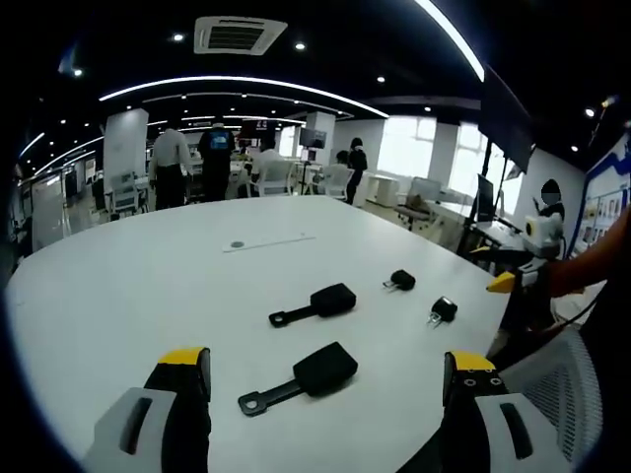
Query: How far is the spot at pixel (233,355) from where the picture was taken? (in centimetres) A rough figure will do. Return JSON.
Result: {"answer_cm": 25}
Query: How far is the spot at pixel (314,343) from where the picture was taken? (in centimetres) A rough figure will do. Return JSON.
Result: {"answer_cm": 30}
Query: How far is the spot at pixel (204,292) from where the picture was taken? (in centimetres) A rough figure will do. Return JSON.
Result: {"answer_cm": 36}
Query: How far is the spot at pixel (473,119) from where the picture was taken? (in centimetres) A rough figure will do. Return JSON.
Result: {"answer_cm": 278}
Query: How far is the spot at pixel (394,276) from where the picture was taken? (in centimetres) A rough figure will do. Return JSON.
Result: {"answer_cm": 47}
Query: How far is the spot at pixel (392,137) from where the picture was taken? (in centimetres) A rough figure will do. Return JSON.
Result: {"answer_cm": 471}
